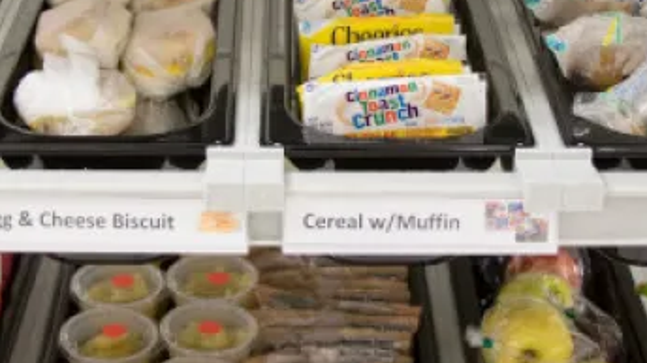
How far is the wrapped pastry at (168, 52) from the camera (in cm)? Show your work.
Endpoints: (169, 7), (169, 98)
Physical size ≈ 9.2 cm
Size in the image = 98 − 7 = 91 px
Focal length ≈ 1650 px
Distance = focal length × physical size ÷ size in the image = 1650 × 9.2 ÷ 91 = 166.8 cm
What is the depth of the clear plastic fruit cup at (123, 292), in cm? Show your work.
Endpoints: (70, 281), (164, 291)
Physical size ≈ 11.9 cm
Size in the image = √((164 − 70)² + (291 − 281)²) = 95 px
Distance = focal length × physical size ÷ size in the image = 1650 × 11.9 ÷ 95 = 206.7 cm
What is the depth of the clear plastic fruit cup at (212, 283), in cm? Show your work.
Endpoints: (165, 280), (258, 279)
Physical size ≈ 11.8 cm
Size in the image = √((258 − 165)² + (280 − 279)²) = 93 px
Distance = focal length × physical size ÷ size in the image = 1650 × 11.8 ÷ 93 = 209.4 cm
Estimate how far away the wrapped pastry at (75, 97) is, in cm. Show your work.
Endpoints: (12, 97), (138, 97)
Physical size ≈ 12.0 cm
Size in the image = 138 − 12 = 126 px
Distance = focal length × physical size ÷ size in the image = 1650 × 12.0 ÷ 126 = 157.1 cm
